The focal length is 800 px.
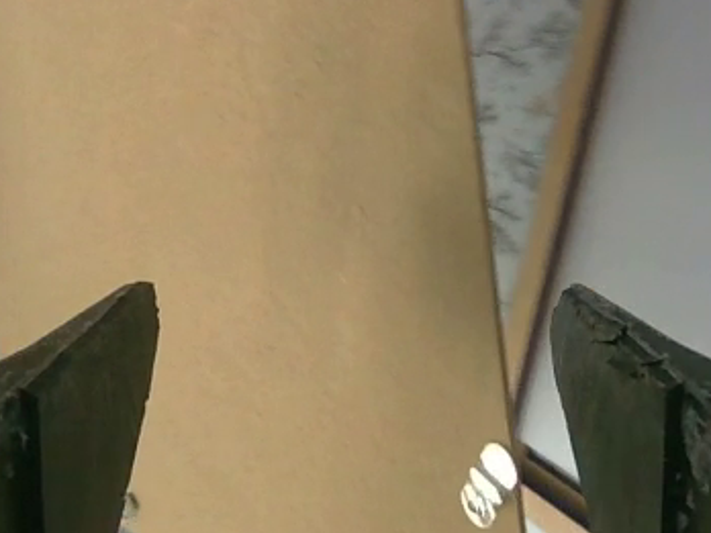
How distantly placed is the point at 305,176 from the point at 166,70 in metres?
0.054

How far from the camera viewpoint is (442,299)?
0.164 metres

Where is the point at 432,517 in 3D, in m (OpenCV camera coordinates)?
(0.018, 0.058, 0.190)

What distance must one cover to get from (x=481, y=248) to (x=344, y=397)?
0.063 metres

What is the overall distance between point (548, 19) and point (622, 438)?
31.4 cm

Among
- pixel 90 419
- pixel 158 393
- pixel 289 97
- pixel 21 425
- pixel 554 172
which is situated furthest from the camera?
pixel 554 172

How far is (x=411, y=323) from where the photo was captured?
173mm

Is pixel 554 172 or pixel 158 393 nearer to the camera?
pixel 158 393

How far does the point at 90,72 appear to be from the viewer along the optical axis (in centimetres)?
23.4

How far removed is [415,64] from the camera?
14.7 cm

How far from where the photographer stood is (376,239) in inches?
6.72

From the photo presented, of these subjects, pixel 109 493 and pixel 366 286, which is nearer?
pixel 109 493

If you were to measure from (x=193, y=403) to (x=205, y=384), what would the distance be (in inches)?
0.53

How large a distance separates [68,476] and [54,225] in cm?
20.4

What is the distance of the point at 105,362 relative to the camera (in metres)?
0.120

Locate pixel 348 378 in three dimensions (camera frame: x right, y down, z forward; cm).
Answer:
(-0.2, 2.7, 19.4)

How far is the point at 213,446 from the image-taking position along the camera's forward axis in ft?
0.840

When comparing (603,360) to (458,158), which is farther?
(458,158)

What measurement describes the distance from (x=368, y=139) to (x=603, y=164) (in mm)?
232

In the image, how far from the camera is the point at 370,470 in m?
0.201

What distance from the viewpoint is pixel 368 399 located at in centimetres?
19.2

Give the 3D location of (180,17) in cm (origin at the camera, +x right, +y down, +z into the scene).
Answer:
(-4.3, -6.1, 19.1)

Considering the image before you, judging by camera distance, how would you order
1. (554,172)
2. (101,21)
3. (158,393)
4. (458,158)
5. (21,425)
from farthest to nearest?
(554,172), (158,393), (101,21), (458,158), (21,425)
